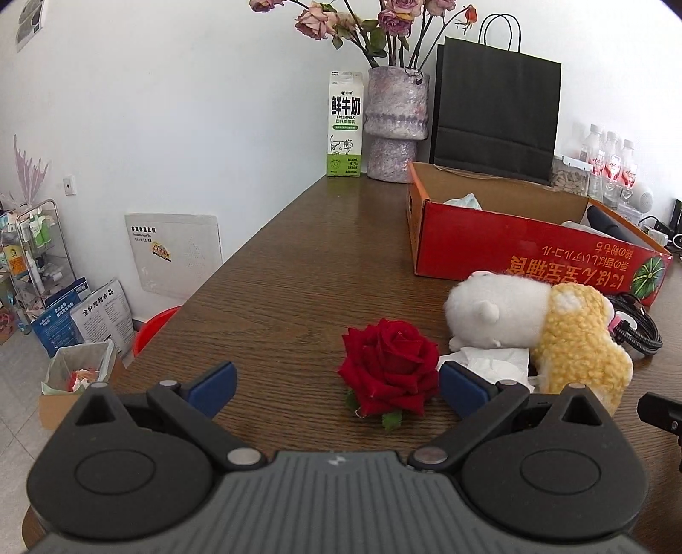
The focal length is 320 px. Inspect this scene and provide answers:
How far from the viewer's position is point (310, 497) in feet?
0.15

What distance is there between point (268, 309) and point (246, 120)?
27.17 inches

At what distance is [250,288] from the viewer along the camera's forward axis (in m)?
0.27

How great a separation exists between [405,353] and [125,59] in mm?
1183

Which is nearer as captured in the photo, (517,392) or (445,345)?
(517,392)

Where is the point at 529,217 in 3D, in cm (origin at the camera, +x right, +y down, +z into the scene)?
(31.5, -11.3, 45.1)

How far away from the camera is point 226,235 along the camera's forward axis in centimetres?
92.0

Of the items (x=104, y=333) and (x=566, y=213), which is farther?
(x=104, y=333)

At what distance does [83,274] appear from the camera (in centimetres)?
119.5

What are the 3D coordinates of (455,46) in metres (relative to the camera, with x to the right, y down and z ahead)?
(0.234, -0.476, 0.470)

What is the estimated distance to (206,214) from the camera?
89.7 cm

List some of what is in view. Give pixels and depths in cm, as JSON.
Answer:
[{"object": "crumpled tissue", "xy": [490, 362], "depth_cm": 16.2}, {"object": "yellow-and-white plush toy", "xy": [554, 337], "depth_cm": 15.3}, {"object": "milk carton", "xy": [344, 128], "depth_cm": 60.9}, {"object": "red cardboard box", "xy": [524, 252], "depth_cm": 25.5}, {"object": "black paper bag", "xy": [497, 111], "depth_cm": 51.2}, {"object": "red rose", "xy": [390, 367], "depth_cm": 14.8}]

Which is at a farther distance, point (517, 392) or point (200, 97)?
point (200, 97)

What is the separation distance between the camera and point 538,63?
42.7 cm

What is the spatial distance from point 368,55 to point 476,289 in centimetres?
54.7

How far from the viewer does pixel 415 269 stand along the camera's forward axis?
294 millimetres

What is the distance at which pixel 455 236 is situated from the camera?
0.856 feet

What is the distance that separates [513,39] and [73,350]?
4.842ft
